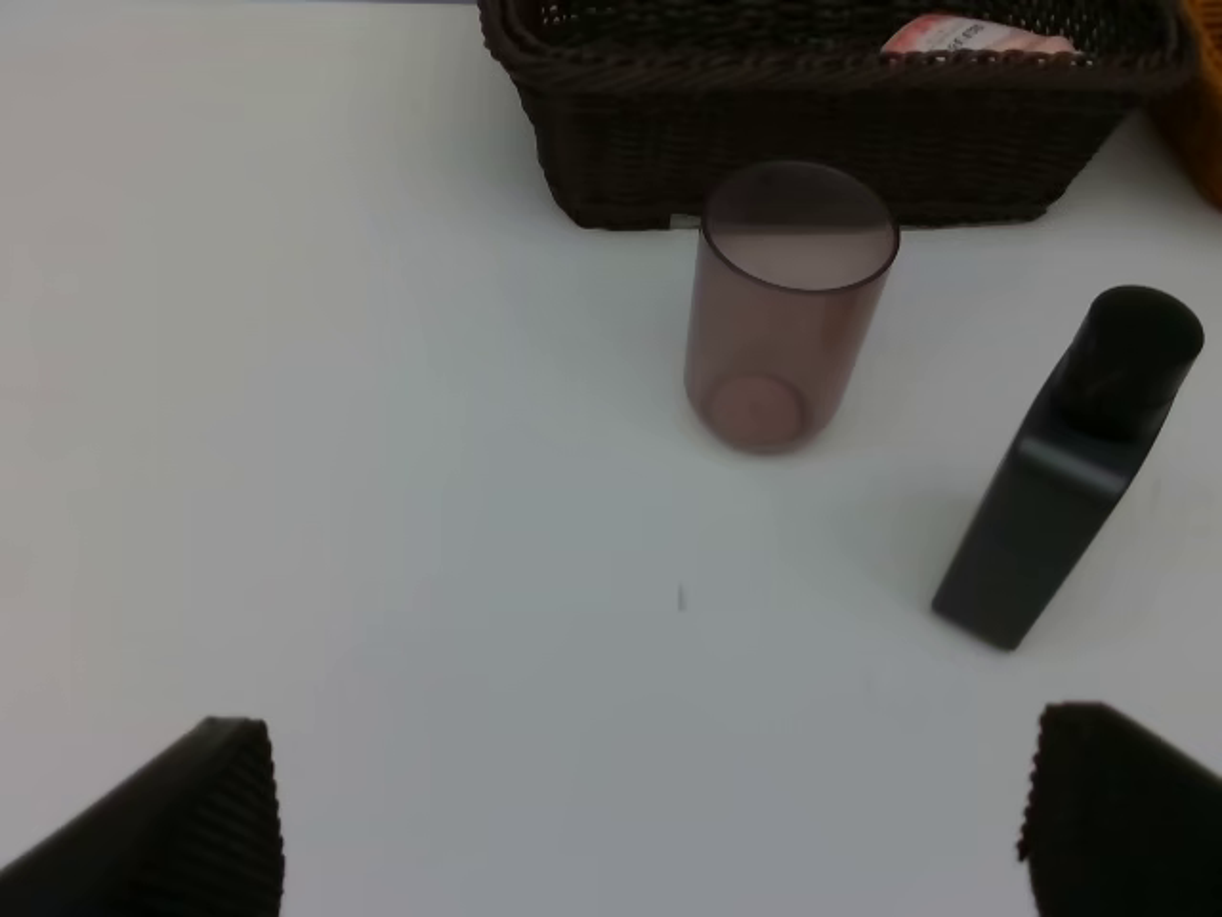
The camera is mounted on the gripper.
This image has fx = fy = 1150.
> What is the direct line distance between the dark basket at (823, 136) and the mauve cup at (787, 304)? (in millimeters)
Roughly 126 mm
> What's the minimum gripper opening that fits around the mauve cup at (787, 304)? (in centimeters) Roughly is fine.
Roughly 6 cm
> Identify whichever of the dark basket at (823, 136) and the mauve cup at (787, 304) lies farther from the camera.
The dark basket
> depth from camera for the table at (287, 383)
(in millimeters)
Roughly 467 mm
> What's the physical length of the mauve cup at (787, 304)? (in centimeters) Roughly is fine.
Roughly 11 cm
